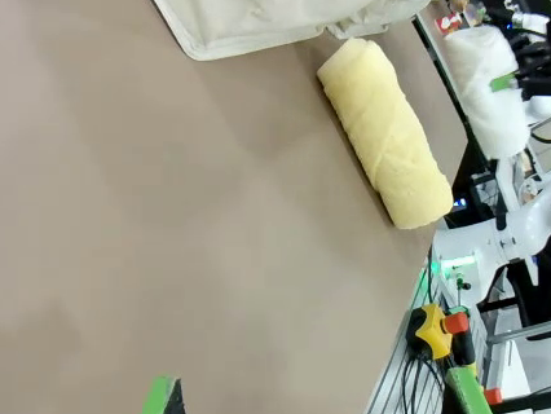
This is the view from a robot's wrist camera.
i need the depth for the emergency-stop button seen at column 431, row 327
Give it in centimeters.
About 82 cm

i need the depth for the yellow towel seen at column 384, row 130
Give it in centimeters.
About 49 cm

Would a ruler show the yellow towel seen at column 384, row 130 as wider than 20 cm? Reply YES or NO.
NO

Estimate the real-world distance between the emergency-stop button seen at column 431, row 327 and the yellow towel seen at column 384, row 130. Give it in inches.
About 17 in

